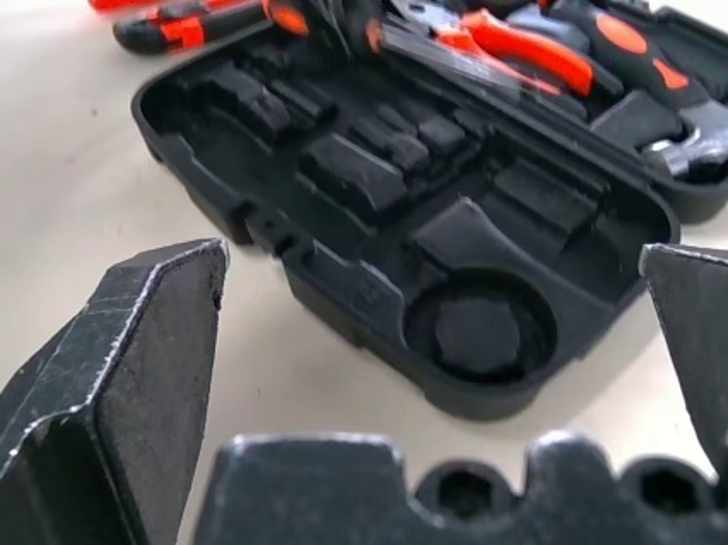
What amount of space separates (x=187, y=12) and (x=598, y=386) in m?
0.315

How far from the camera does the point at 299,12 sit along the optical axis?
345 mm

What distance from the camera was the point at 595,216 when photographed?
0.288 m

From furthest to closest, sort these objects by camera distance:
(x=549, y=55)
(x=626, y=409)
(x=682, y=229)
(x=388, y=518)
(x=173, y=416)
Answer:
(x=549, y=55) → (x=682, y=229) → (x=626, y=409) → (x=173, y=416) → (x=388, y=518)

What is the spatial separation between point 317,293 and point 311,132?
10.9cm

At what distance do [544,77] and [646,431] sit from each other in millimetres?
200

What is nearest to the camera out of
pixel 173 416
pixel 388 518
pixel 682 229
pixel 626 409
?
pixel 388 518

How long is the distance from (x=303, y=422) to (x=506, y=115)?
17.6 cm

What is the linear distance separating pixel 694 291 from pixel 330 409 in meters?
0.173

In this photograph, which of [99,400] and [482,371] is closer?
[99,400]

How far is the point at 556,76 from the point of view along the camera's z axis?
35.4cm

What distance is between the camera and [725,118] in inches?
12.65

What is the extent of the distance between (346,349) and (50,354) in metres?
0.196

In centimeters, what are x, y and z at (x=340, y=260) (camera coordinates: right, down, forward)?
(-0.9, -0.5, 27.2)

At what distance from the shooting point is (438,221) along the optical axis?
0.916ft

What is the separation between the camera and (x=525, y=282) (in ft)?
0.844

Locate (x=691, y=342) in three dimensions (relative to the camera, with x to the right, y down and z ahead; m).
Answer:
(0.044, 0.009, 0.089)

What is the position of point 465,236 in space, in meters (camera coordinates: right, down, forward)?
(0.042, -0.015, 0.275)

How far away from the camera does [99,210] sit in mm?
314

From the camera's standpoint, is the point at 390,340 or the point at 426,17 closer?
the point at 390,340

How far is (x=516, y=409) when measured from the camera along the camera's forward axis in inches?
9.30

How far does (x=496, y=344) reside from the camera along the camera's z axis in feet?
0.803
